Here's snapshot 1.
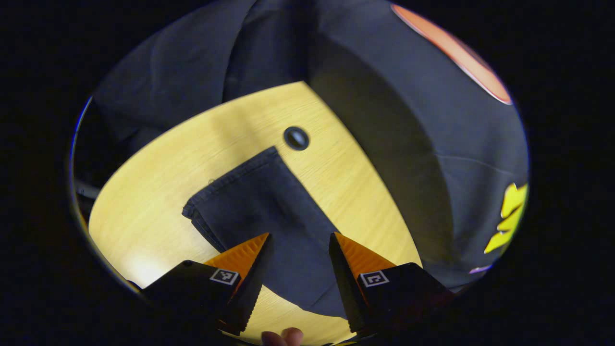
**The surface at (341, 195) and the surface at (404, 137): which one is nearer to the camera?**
the surface at (404, 137)

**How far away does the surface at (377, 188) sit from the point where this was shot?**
42.6cm

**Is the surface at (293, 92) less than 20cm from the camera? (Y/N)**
N

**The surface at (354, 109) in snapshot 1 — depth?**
32.9cm

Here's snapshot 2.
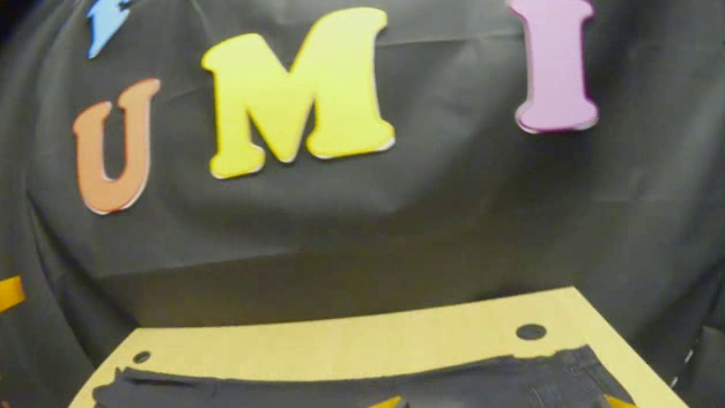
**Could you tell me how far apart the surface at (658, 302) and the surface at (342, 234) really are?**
67.2cm

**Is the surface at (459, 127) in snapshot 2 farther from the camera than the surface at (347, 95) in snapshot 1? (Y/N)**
Y

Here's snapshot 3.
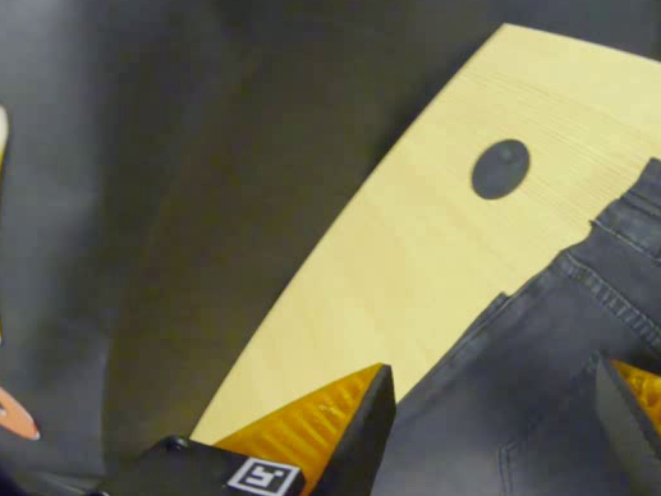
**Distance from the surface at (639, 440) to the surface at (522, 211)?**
22.4cm

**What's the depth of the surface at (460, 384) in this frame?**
26.3cm

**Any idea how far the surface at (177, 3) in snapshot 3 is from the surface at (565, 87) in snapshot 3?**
35.7cm

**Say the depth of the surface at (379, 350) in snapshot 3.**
35.2cm

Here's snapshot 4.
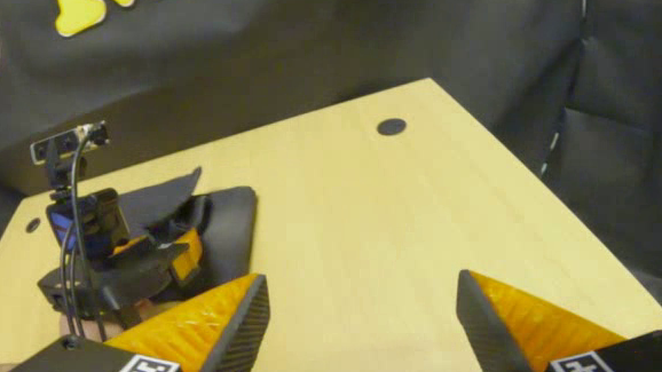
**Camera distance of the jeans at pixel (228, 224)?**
52.2cm

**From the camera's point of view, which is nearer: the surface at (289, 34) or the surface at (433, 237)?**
the surface at (433, 237)

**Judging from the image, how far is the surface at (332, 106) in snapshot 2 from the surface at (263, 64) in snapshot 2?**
18.2cm

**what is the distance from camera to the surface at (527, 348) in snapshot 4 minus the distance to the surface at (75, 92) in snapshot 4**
-51.0cm

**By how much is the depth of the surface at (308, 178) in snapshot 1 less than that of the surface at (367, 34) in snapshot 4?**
28.6cm

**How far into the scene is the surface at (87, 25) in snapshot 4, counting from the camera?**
52.0cm

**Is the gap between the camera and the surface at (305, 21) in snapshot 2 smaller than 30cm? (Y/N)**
N

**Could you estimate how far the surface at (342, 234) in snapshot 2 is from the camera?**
67.9cm

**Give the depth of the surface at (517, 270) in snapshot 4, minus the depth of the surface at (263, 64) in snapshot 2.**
-28.8cm

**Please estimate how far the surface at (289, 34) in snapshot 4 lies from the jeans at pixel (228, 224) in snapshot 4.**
38.8cm

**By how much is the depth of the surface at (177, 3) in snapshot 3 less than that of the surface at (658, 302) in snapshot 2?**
27.3cm

